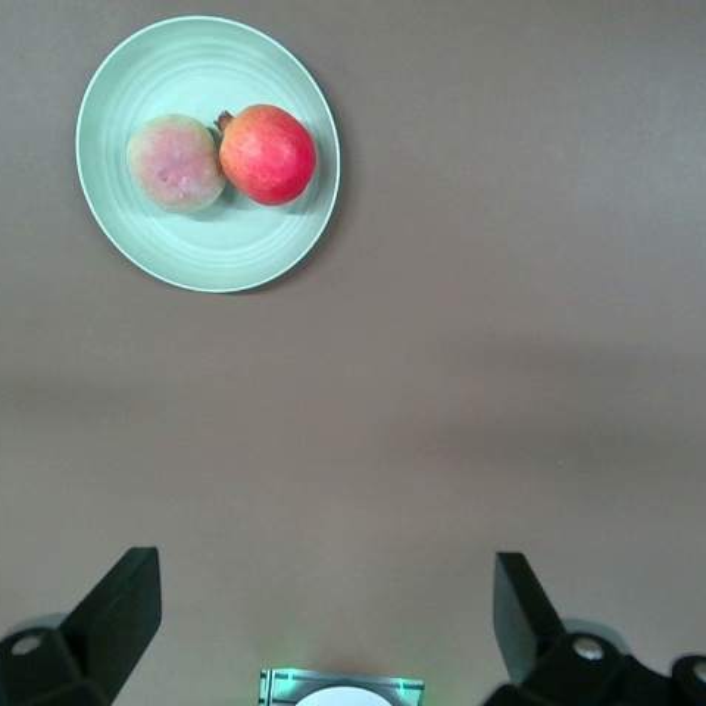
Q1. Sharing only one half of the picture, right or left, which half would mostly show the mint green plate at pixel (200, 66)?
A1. left

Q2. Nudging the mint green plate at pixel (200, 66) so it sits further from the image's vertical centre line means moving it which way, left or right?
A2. left

